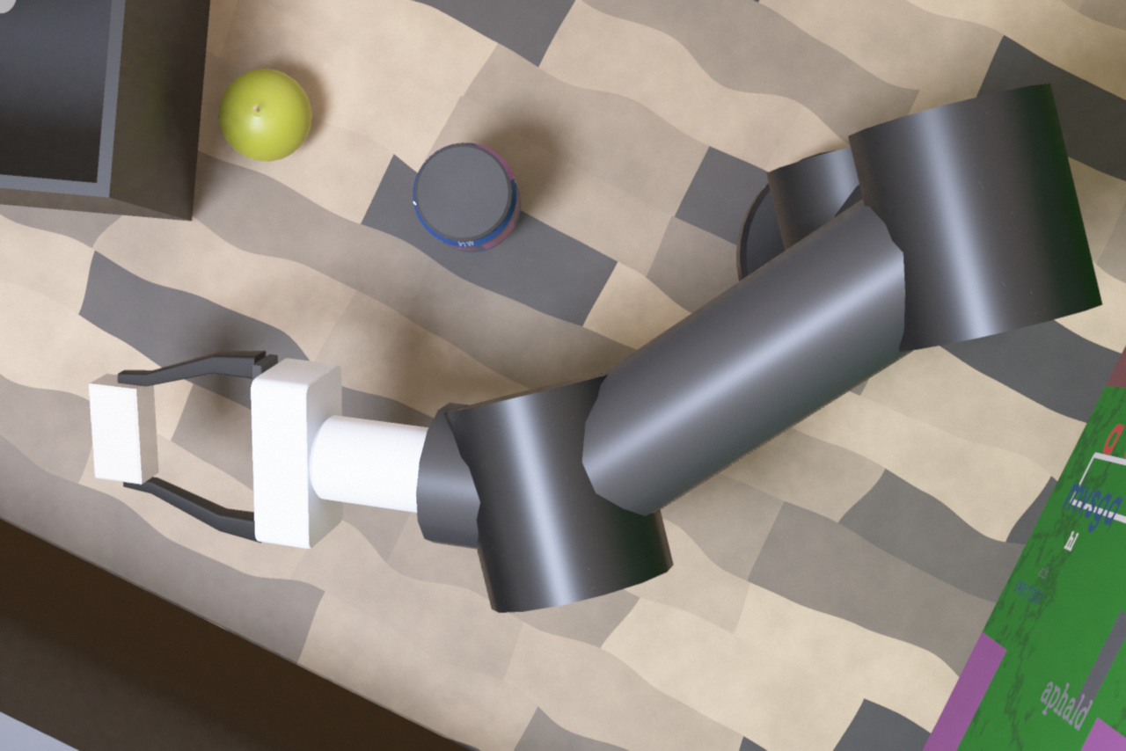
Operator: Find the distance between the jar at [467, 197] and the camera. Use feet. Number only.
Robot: 3.7
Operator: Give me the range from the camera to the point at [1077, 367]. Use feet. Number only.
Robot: 4.1
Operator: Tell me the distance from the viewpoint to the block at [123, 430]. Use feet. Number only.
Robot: 3.6
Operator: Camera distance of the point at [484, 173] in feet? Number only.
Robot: 3.7
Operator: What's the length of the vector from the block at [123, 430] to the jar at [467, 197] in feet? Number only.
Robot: 0.8
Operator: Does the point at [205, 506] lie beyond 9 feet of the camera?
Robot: No.
